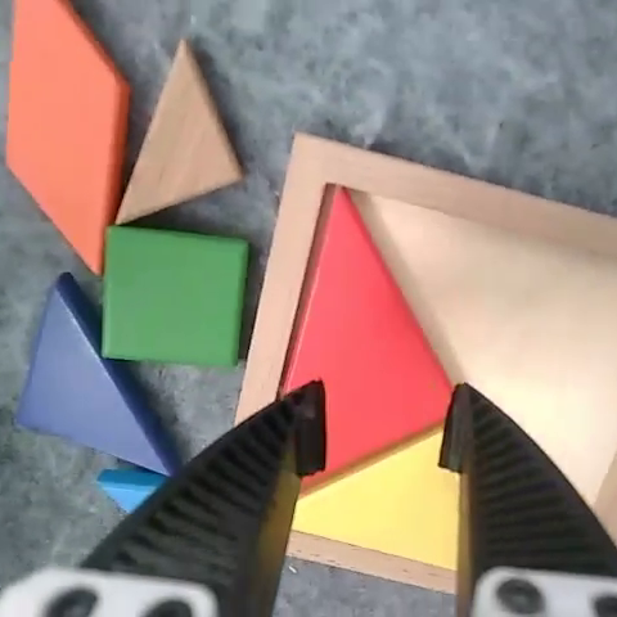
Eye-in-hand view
### To check whether a tray fits between them, you run a ruler from the red triangle located at (361,339) toward the green square. Which way in the picture does it point, right or left?
Left

### If the camera were pointing due south, would the tan triangle located at (179,147) be east or west of the orange parallelogram?
West

### If the photo is revealed on screen with a downward wipe, which of the yellow triangle located at (381,503) or the orange parallelogram shows up first?
The orange parallelogram

### Would tapping the tan triangle located at (179,147) from the right move it closer to the middle of the image?
No

### If the camera photo were rotated 360 degrees, which side of the red triangle located at (361,339) would the green square appear on: left or right?
Left

